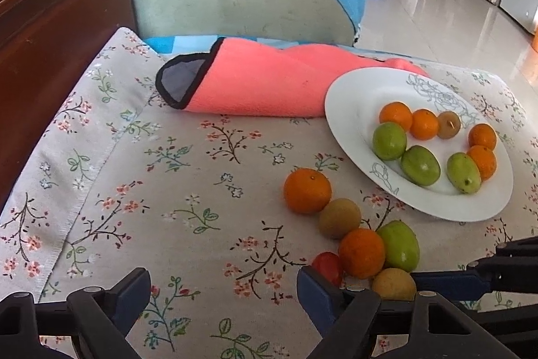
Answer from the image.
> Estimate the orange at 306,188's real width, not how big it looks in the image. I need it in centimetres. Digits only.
3.4
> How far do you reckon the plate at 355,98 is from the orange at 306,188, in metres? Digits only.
0.142
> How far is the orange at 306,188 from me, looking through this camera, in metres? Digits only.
0.217
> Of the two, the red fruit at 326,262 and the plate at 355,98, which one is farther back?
plate
